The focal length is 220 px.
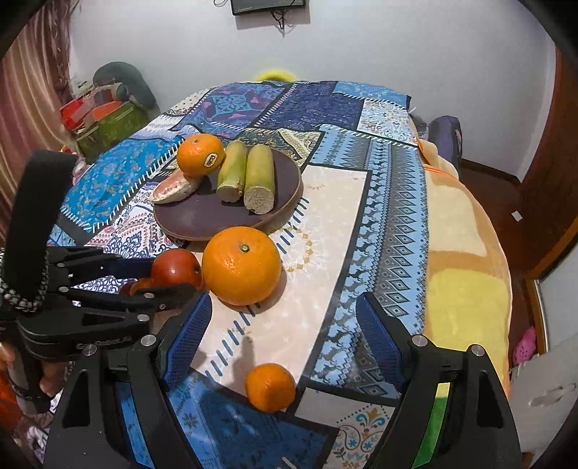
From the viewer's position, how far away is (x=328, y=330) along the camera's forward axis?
0.17 meters

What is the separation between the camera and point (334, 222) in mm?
236

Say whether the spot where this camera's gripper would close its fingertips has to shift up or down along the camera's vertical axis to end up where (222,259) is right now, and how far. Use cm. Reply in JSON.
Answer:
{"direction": "up", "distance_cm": 2.1}

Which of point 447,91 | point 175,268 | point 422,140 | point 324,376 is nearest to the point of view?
point 324,376

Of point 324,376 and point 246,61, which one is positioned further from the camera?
point 246,61

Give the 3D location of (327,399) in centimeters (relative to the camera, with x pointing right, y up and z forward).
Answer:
(3.4, -12.0, 13.3)

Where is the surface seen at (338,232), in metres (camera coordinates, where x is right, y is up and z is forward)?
(0.058, 0.006, 0.227)

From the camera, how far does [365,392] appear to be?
131 mm

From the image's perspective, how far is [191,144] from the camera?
9.51 inches

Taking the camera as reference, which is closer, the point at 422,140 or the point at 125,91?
the point at 422,140

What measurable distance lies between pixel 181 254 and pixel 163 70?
1.57 metres

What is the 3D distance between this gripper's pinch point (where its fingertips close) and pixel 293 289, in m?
0.07

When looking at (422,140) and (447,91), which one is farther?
(447,91)

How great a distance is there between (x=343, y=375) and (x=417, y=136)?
44.5cm

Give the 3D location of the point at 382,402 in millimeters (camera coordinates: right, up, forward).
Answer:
(76, -124, 123)

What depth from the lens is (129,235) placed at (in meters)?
0.25

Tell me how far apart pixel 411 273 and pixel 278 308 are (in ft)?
0.43

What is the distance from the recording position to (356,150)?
0.33 m

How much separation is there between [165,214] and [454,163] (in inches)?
54.41

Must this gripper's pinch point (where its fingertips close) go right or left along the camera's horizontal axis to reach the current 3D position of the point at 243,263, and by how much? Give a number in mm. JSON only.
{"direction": "left", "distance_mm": 30}

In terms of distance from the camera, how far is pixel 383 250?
20.7cm

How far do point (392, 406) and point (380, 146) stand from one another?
1.221ft

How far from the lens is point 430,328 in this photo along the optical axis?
0.15 m

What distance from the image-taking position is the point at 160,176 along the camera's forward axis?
0.33 metres

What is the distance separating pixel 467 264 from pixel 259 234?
0.23 metres

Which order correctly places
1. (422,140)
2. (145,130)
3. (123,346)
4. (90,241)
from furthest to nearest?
1. (145,130)
2. (422,140)
3. (90,241)
4. (123,346)

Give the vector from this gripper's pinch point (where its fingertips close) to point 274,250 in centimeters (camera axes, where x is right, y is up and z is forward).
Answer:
(-0.8, 2.8, 4.9)
